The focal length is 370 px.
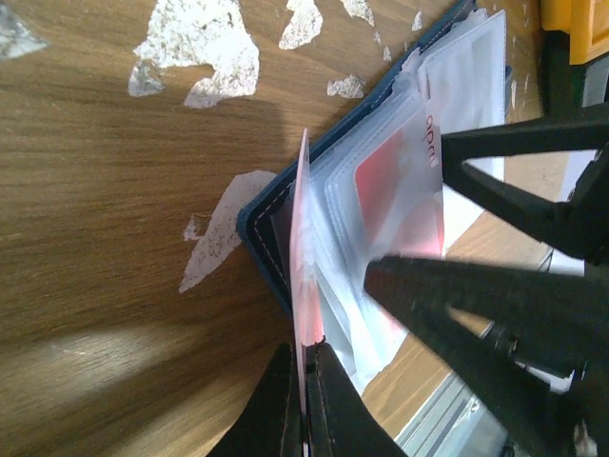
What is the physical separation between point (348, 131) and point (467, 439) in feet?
1.365

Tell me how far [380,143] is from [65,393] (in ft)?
0.313

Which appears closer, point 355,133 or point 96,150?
point 96,150

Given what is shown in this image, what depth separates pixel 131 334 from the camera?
0.077 m

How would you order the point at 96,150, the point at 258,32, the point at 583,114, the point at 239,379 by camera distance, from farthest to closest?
1. the point at 583,114
2. the point at 239,379
3. the point at 258,32
4. the point at 96,150

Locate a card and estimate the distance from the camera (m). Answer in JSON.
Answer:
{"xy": [301, 238], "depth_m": 0.099}

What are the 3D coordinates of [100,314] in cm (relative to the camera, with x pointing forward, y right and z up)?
(7.1, -3.9, -1.6)

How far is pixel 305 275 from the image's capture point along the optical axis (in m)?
0.102

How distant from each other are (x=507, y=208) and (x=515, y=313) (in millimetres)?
88

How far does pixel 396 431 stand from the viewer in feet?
0.736

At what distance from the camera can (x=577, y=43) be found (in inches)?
9.71

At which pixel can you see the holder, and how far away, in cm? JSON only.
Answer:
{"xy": [262, 224], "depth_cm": 9.7}

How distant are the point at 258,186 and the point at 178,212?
23 mm

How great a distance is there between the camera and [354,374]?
0.135m

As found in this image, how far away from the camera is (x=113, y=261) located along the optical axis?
0.071m

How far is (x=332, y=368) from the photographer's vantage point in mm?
76

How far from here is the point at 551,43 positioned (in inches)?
11.15

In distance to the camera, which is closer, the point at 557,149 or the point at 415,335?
the point at 415,335

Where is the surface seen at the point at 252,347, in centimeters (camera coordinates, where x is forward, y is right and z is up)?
(10.7, -1.4, -3.3)
